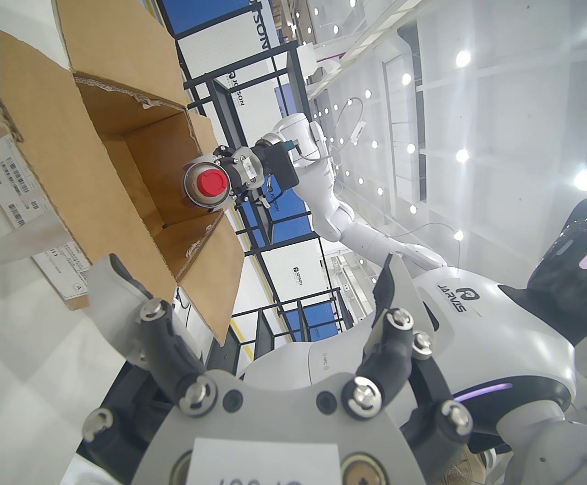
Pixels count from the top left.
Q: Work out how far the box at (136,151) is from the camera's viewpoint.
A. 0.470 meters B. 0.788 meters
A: A
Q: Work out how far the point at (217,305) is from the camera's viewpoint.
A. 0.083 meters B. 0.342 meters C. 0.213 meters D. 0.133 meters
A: B
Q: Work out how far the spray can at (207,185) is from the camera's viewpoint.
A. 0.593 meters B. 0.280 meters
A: B
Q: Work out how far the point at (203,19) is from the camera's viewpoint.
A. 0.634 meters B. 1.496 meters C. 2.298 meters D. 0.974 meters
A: C
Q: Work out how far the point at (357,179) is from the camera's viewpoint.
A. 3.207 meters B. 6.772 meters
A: B
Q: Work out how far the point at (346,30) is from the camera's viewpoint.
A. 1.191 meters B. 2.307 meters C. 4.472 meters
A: C
